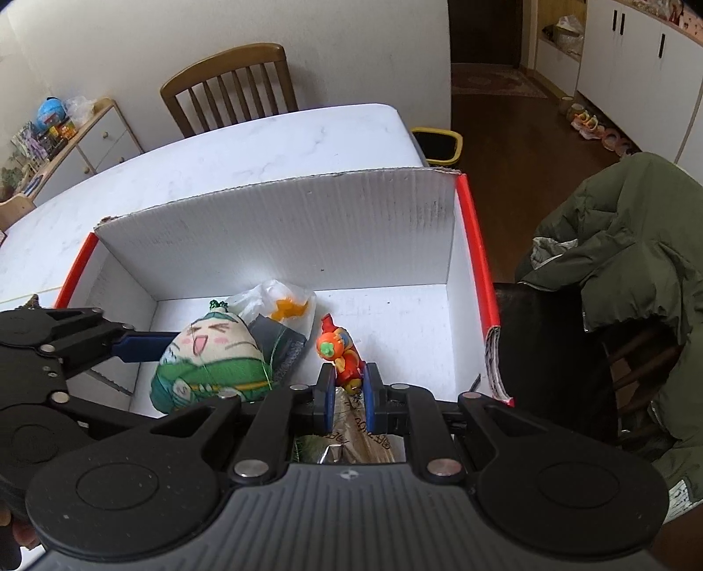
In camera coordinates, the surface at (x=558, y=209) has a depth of 0.523 m.
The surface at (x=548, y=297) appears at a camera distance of 0.541 m.
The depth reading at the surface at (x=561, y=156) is 1.408 m.
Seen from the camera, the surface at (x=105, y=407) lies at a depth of 0.092 m.
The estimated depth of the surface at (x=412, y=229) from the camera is 0.202 m.
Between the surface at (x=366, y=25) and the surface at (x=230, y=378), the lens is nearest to the surface at (x=230, y=378).
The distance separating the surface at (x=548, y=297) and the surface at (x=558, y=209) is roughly 0.171 m.
